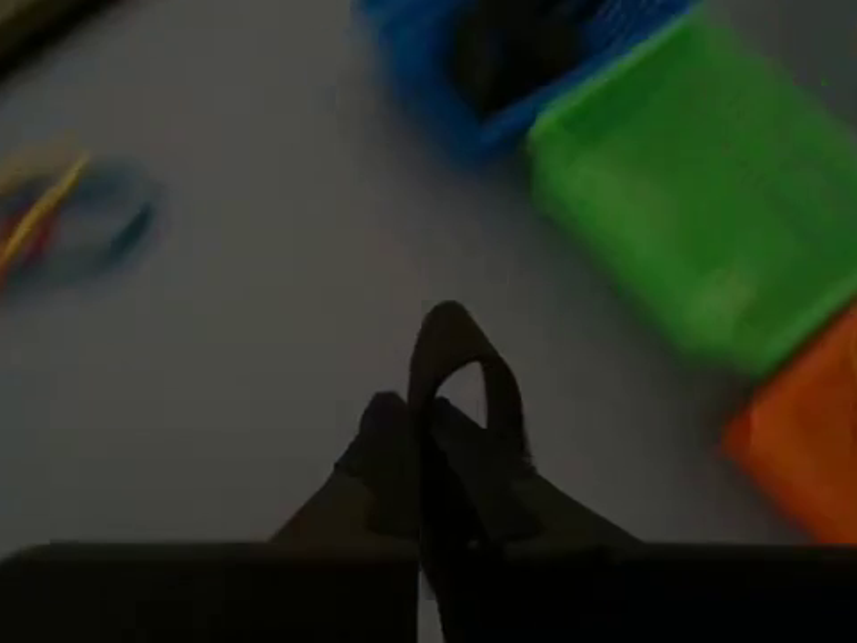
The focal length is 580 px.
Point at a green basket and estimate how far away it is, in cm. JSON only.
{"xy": [743, 215], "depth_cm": 32.3}
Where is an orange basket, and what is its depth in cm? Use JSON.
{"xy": [831, 438], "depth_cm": 28.9}
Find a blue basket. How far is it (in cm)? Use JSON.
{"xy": [500, 131], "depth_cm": 28.8}
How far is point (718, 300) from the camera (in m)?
0.311
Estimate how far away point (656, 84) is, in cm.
31.9
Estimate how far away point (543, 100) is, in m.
0.286
